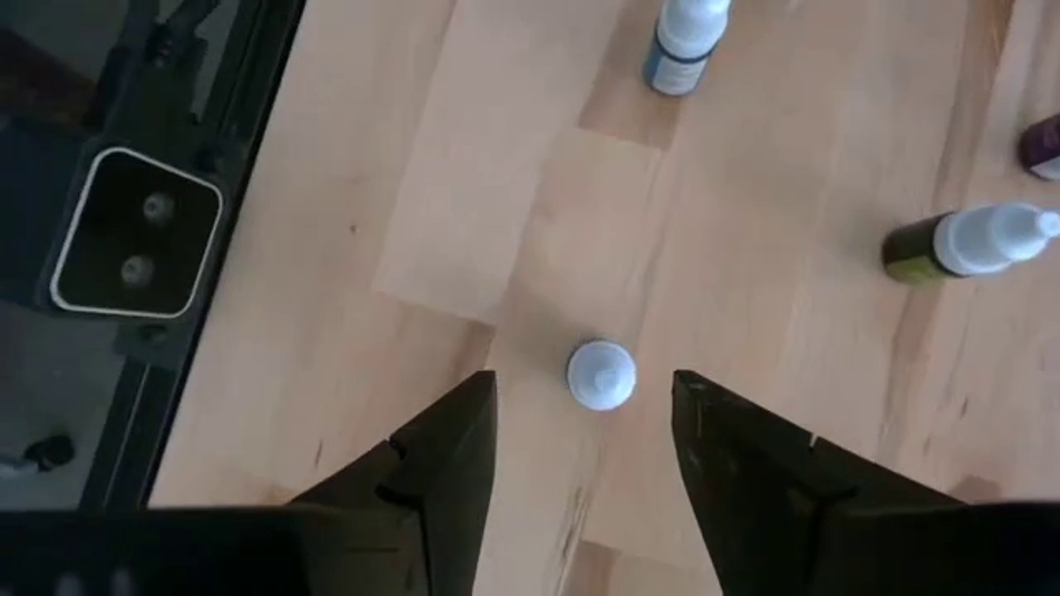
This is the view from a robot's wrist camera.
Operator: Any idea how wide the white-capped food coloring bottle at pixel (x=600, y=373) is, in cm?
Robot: 1.8 cm.
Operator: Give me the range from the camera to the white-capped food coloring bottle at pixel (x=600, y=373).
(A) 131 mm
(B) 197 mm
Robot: A
